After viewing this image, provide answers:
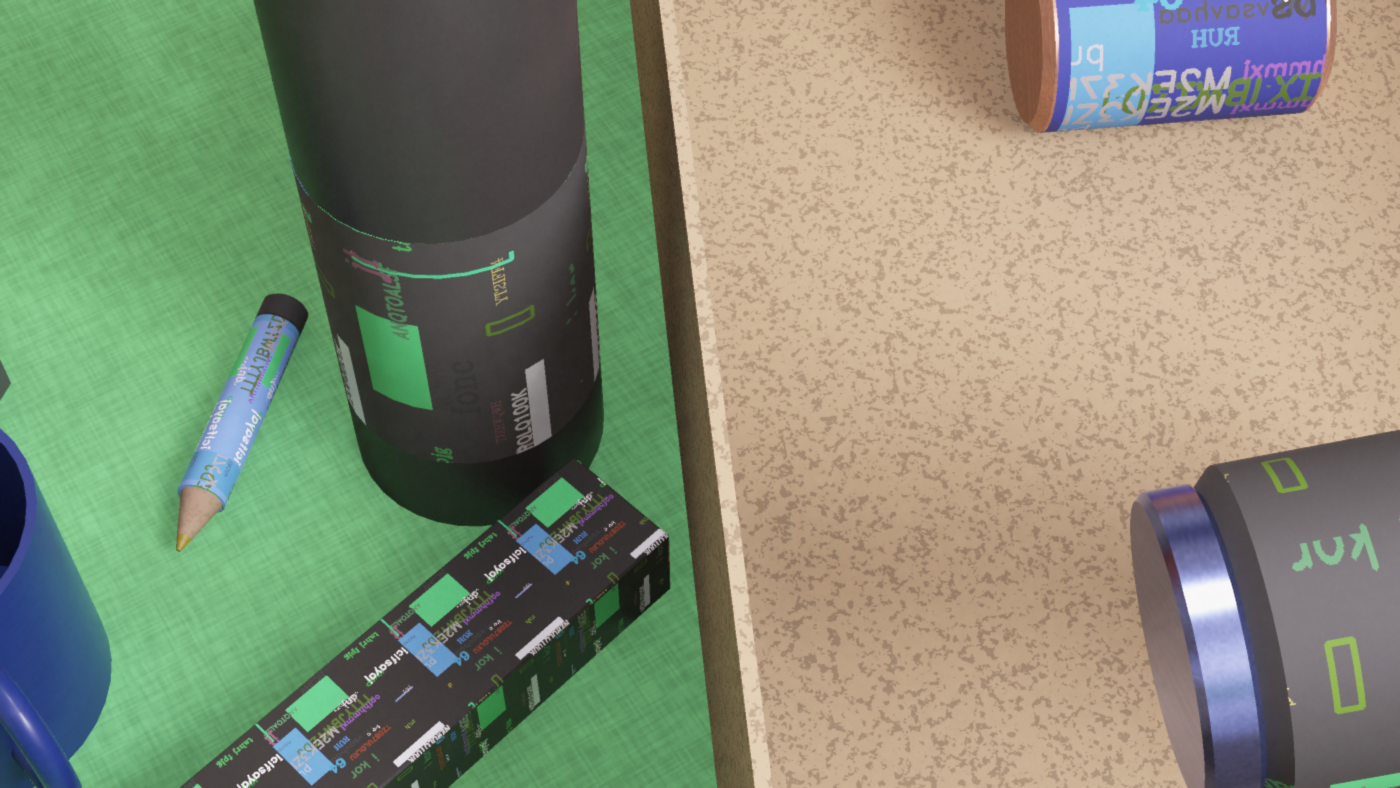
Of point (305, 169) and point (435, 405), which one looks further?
point (435, 405)

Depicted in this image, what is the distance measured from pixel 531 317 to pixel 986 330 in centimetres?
20.2

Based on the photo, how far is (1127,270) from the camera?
809mm

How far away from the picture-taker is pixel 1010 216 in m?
0.824

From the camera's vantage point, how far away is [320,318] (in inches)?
31.52

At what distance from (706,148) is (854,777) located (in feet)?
0.883

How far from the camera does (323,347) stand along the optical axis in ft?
2.602

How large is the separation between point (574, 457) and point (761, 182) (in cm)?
16.4

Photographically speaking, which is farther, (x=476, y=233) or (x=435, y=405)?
(x=435, y=405)

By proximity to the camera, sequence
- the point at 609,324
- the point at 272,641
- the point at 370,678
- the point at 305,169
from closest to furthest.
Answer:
the point at 305,169, the point at 370,678, the point at 272,641, the point at 609,324

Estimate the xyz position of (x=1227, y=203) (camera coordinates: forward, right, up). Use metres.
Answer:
(0.828, 0.201, 0.073)

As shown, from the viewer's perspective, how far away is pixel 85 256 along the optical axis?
0.817m

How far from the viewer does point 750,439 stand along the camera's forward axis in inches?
30.17

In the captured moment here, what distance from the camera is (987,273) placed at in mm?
809

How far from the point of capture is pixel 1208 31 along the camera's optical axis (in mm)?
795

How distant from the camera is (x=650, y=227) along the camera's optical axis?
825mm

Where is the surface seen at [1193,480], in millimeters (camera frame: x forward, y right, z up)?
(756, 172, -30)

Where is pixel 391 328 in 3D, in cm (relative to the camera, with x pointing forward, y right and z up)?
(66.0, -9.4, 2.0)

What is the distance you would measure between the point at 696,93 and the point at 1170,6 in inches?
7.36

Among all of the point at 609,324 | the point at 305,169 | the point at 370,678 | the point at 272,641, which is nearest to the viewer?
the point at 305,169

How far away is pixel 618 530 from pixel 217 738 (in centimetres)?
14.6

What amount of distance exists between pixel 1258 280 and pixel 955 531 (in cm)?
16.2

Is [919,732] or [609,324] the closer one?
[919,732]
